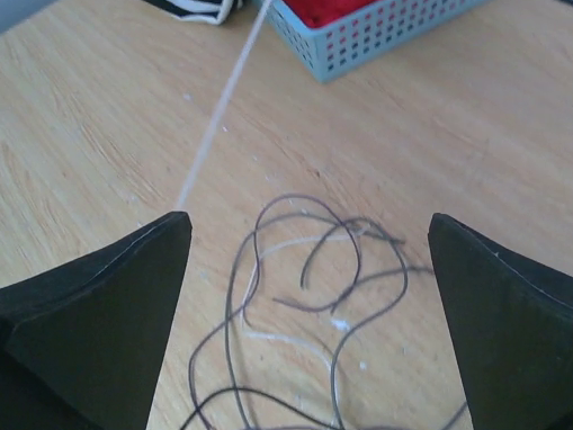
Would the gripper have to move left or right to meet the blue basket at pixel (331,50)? right
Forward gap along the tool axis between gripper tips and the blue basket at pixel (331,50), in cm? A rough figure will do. 30 cm
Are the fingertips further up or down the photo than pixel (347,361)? up
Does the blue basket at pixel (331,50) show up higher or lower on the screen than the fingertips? higher
